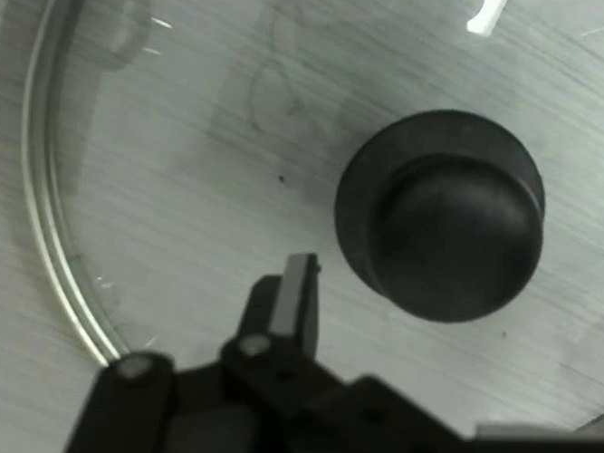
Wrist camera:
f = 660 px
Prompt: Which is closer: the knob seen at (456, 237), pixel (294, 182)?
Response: the knob seen at (456, 237)

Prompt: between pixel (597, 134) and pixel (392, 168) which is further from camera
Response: pixel (597, 134)

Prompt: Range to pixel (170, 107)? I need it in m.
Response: 0.219 meters

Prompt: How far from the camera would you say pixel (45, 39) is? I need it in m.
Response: 0.211 meters

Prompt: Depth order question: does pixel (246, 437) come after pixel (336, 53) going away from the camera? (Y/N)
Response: N

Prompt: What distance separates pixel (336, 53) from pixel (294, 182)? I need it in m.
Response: 0.045 meters

